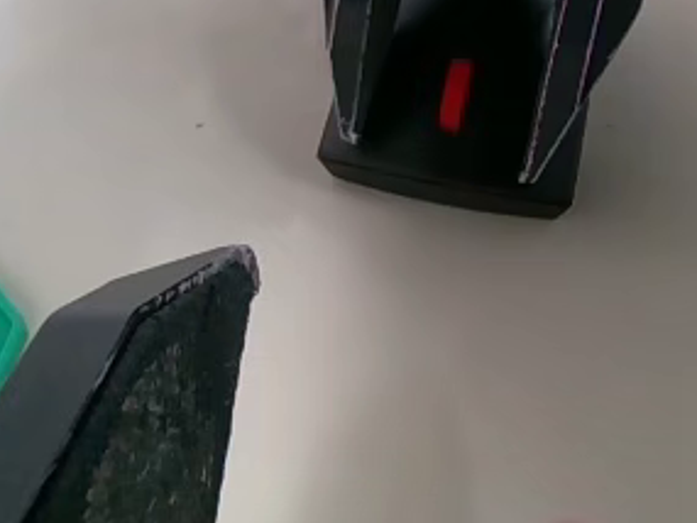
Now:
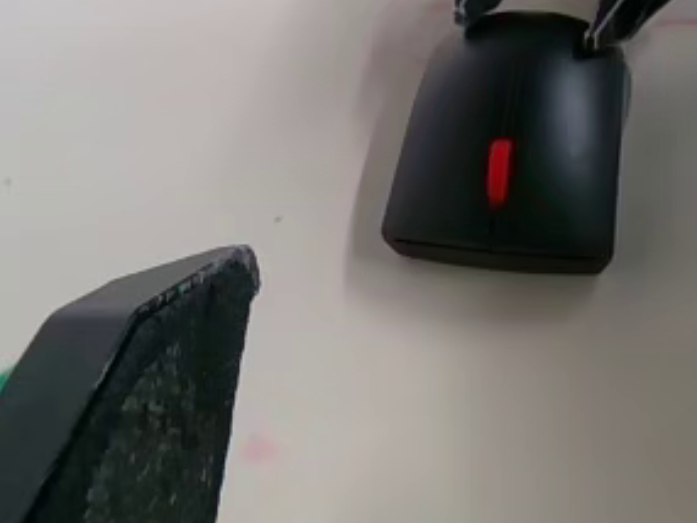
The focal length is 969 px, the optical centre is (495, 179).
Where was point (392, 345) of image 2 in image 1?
[318, 278]
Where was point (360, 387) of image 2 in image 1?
[278, 321]
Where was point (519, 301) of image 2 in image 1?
[465, 242]
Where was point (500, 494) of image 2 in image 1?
[425, 456]
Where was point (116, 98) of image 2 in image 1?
out of view
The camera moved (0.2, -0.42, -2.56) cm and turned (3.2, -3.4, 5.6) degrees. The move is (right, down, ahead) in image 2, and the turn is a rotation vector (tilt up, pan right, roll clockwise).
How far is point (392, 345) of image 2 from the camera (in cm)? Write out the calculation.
Same point in image 1: (318, 278)
Lens distortion: small
Corrected for the turn = (318, 278) rotated by (-3.2, 3.4, -5.6) degrees = (389, 346)
Disparity in x = 389 - 392 = -3 px, too small to triangulate
Depth: about 22.8 cm
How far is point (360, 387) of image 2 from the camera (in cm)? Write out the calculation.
Same point in image 1: (278, 321)
Lens distortion: small
Corrected for the turn = (278, 321) rotated by (-3.2, 3.4, -5.6) degrees = (353, 393)
Disparity in x = 353 - 360 = -7 px, too small to triangulate
Depth: about 21.8 cm
